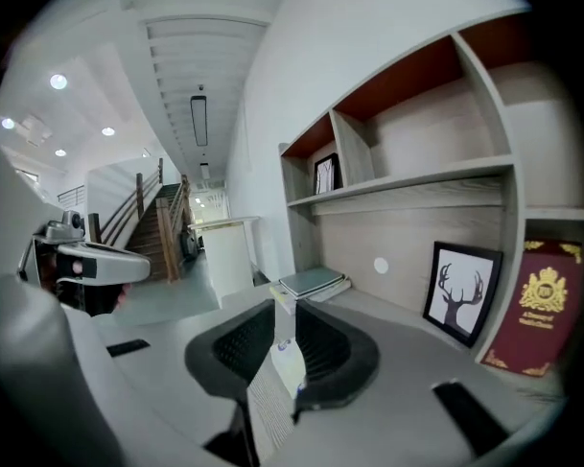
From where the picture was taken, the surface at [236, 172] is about 2279 millimeters away.
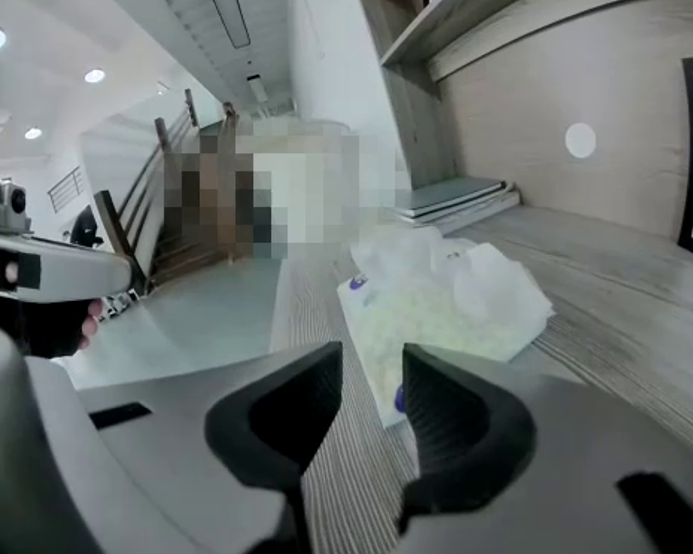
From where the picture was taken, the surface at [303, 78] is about 1880 millimeters away.
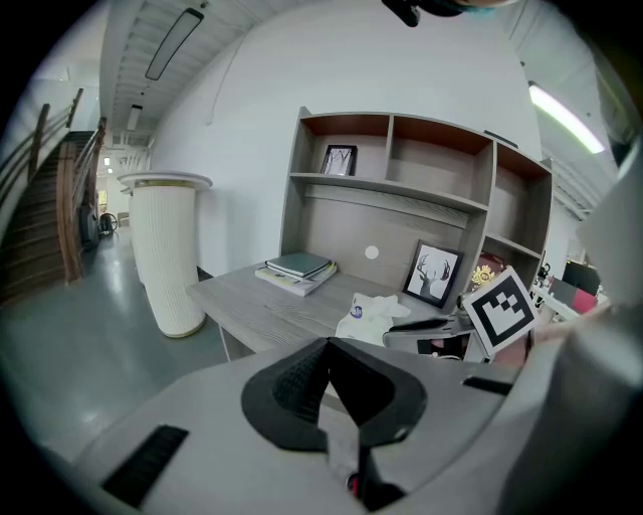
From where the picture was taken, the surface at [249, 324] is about 266 millimeters away.
